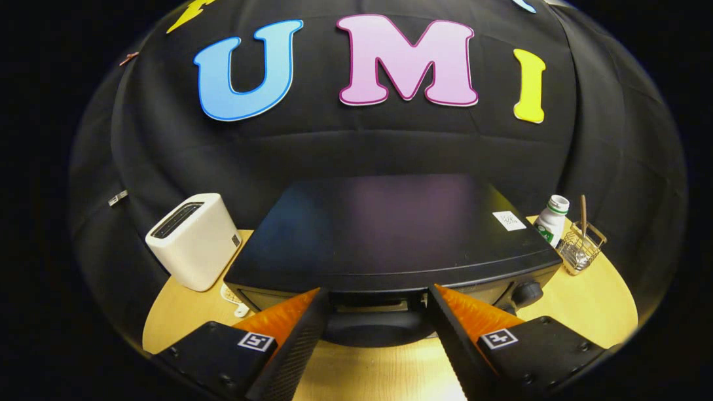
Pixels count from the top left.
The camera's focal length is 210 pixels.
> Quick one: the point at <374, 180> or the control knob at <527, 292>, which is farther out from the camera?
point at <374, 180>
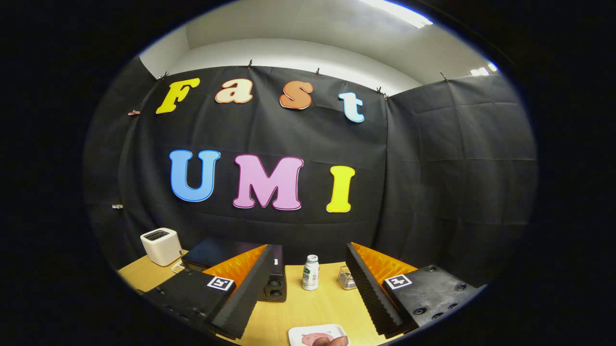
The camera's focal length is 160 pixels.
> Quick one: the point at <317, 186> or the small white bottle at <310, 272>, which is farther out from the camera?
point at <317, 186>
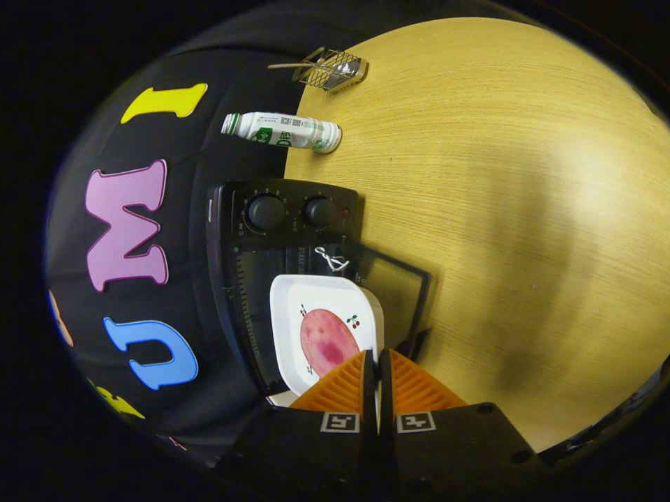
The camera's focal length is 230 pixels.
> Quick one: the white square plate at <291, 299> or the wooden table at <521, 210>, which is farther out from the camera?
white square plate
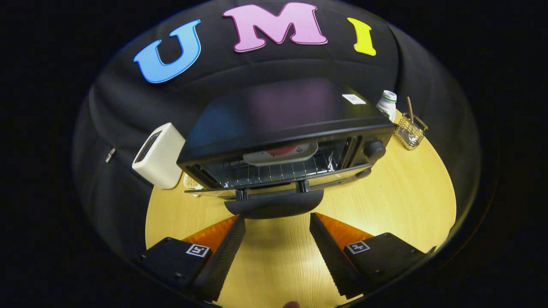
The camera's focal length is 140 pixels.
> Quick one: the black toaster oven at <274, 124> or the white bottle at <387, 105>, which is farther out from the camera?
white bottle
